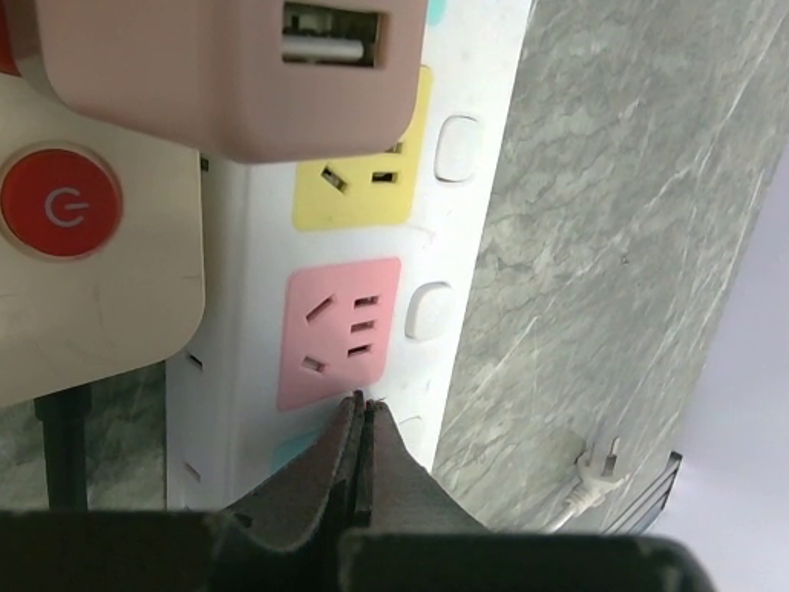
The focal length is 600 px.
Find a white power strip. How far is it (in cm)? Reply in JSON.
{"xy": [244, 410], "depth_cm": 12.8}
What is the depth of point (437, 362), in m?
0.170
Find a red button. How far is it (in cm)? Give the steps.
Pixel: (60, 198)
Edge pixels: (37, 248), (83, 155)
Size in the image = √((83 - 37)² + (248 - 155)²) = 104 px
Real size ≈ 1.5 cm
Depth = focal length × real size / size in the image = 600 × 1.5 / 104 = 8.7 cm
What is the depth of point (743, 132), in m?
0.386
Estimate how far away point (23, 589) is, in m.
0.031
